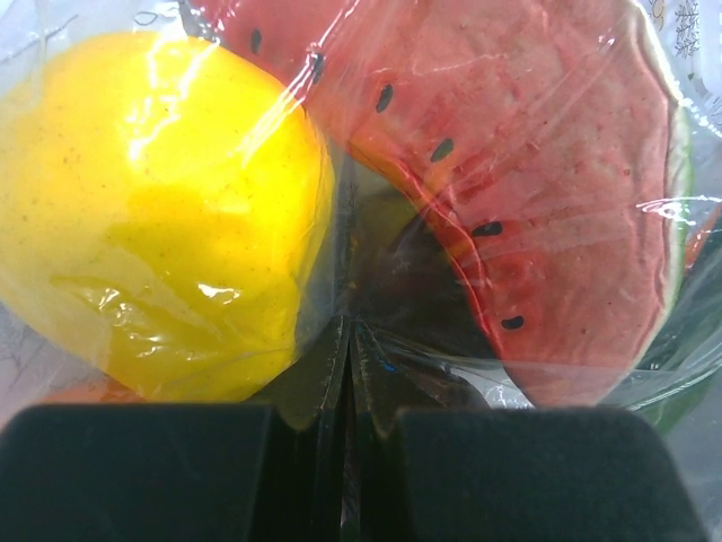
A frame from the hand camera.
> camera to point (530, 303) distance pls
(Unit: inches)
~6.5 in
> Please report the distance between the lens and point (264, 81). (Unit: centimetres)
~11.0 cm
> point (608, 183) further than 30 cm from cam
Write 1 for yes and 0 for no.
0
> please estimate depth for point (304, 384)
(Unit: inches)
~3.5 in
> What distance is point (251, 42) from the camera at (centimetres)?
~13.7 cm
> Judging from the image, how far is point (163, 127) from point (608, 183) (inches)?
~6.0 in
